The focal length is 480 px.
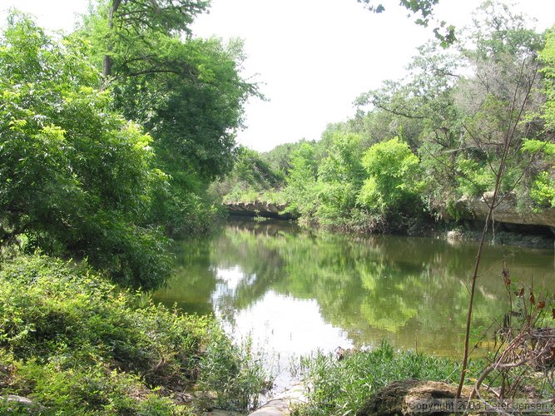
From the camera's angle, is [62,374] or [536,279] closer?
[62,374]

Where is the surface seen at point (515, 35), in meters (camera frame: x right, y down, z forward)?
(15.16, -11.00, 30.70)

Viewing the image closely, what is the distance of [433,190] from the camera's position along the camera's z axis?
3222 cm

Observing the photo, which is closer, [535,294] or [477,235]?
[535,294]

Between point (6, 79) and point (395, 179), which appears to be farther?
point (395, 179)

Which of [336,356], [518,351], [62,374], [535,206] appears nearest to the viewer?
[518,351]

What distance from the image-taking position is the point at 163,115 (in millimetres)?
16047

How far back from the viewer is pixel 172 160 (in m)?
15.5

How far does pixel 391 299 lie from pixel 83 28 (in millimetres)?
16965

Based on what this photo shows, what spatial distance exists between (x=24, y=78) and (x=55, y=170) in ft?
8.46

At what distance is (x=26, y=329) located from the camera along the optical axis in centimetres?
474

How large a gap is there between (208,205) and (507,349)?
1210 inches

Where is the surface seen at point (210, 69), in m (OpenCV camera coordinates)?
(-2.18, -4.47, 15.55)

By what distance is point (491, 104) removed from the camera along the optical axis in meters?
24.5

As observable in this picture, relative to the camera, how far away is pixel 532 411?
278cm

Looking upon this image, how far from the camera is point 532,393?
3.20 m

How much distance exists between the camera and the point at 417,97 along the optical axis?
35281 mm

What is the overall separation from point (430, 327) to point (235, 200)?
161 feet

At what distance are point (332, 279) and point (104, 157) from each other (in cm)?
997

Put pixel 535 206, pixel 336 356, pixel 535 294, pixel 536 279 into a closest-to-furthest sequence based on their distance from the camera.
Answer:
pixel 336 356 → pixel 535 294 → pixel 536 279 → pixel 535 206

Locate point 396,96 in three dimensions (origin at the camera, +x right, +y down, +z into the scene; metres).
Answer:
(8.90, -8.31, 36.06)

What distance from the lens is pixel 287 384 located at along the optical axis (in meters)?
6.84

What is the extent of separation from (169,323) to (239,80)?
1273cm
